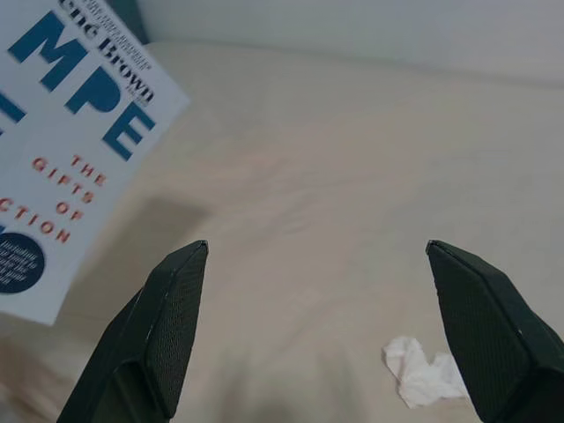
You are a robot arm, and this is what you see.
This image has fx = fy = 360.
Distance of the crumpled tissue at [422, 372] from the lens? Round it. Reply in plain English.
Answer:
About 12 inches from the camera.
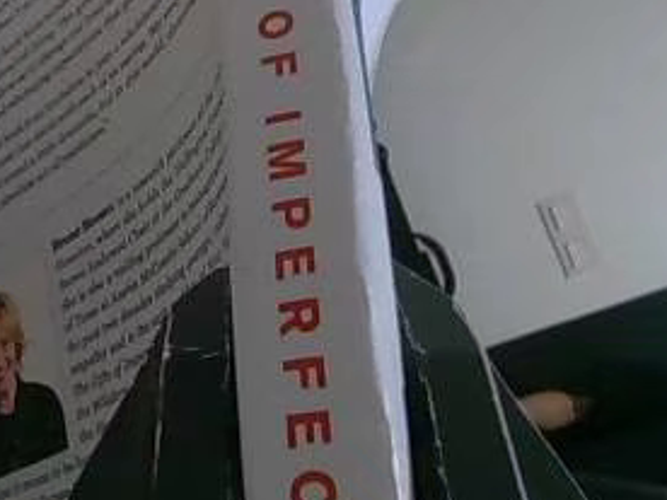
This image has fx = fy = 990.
Distance of the book at [109, 71] from the lens? Round it. Reply in plain English.
Answer:
About 6 inches from the camera.
